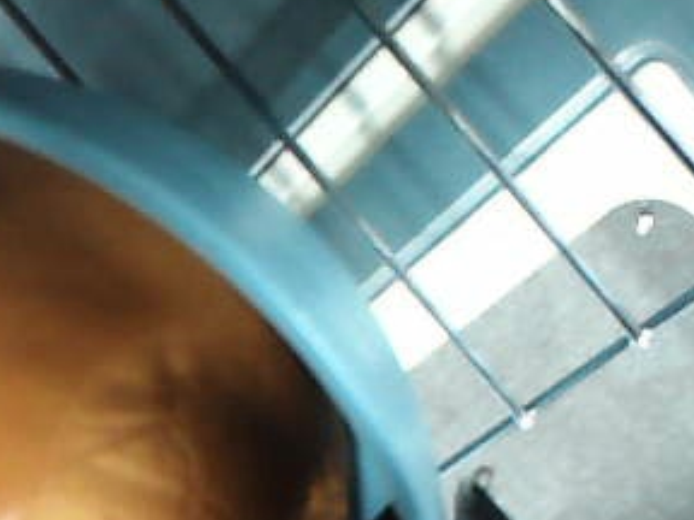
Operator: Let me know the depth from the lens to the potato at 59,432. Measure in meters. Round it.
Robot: 0.11 meters
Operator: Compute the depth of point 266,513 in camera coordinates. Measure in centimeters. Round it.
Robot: 12 centimeters
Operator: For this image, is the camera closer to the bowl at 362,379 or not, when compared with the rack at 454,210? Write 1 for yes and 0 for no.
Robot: 1
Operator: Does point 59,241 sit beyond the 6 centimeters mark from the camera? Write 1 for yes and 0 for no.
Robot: 1
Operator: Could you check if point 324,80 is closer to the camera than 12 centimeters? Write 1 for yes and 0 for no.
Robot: 0
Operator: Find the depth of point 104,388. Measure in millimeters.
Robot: 112 millimeters
